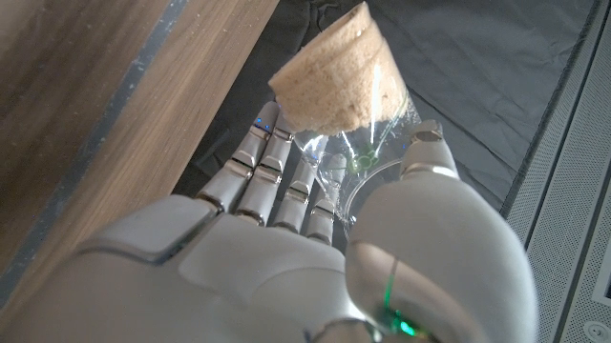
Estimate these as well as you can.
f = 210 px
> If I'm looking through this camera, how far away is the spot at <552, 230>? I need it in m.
I'd estimate 1.079 m.
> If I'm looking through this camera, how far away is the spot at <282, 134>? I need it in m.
I'd estimate 0.132 m.
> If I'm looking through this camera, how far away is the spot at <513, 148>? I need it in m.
I'd estimate 0.657 m.
